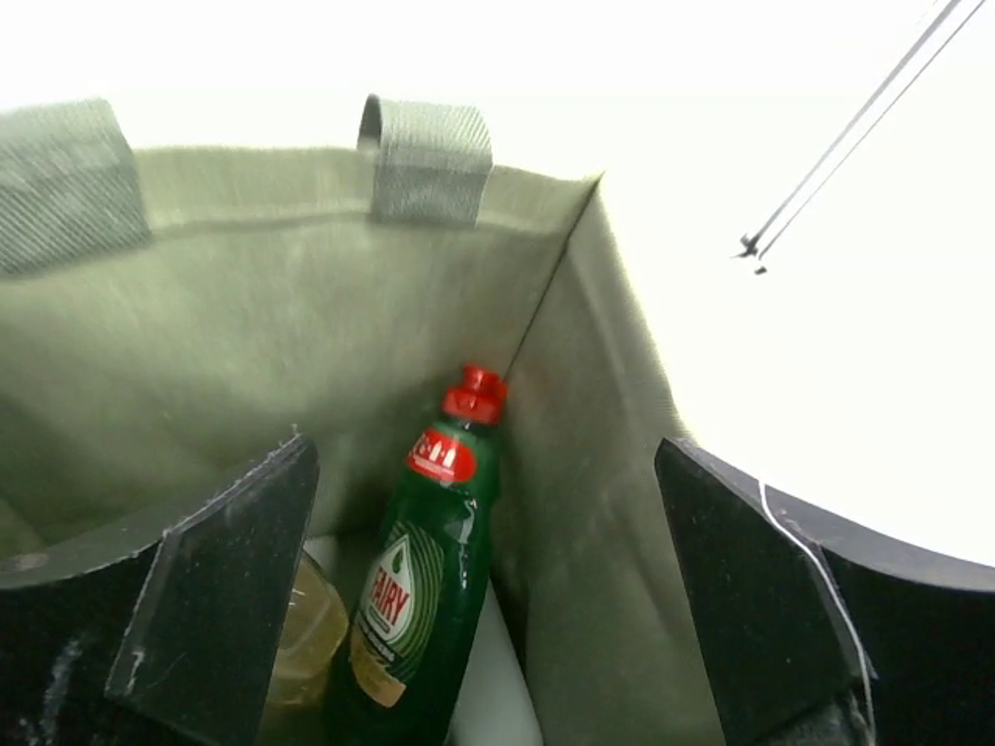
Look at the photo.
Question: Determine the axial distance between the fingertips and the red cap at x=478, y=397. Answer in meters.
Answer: ~0.11 meters

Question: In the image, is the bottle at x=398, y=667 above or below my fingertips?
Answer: below

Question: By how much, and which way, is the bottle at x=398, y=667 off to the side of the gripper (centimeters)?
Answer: 5 centimeters left

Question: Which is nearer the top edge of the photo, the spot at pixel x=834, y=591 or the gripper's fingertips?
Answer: the gripper's fingertips

